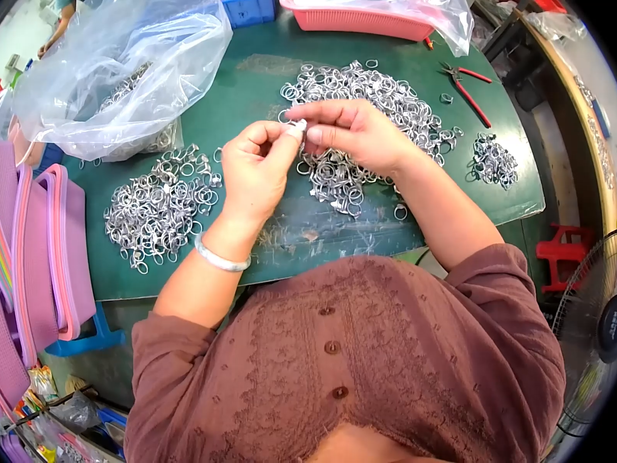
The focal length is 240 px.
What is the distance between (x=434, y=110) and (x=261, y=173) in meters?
0.309

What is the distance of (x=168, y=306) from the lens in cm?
22.5

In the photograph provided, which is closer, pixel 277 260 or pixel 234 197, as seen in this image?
pixel 234 197

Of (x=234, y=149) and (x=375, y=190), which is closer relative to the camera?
(x=234, y=149)

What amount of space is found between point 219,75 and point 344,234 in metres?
0.328

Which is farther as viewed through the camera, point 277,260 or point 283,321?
point 277,260

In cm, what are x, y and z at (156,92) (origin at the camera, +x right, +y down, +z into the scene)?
(-14.6, -13.8, 16.7)

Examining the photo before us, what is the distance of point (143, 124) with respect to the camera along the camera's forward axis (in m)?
0.170

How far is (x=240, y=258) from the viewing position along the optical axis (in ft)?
0.783

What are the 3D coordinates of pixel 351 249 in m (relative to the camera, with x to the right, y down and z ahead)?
(0.055, 0.023, 0.301)

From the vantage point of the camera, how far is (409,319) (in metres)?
0.186

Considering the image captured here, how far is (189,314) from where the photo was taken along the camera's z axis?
0.231m

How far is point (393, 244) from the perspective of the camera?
0.301 m

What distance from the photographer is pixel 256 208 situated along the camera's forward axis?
209 millimetres

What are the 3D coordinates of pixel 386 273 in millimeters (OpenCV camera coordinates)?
(83, 45, 240)

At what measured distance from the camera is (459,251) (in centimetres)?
24.2

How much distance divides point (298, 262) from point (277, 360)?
141 mm

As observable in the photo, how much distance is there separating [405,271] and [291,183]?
177 mm

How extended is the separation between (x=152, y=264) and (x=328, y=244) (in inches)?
10.05

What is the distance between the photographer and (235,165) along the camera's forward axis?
0.652 ft

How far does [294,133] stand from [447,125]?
0.269 m
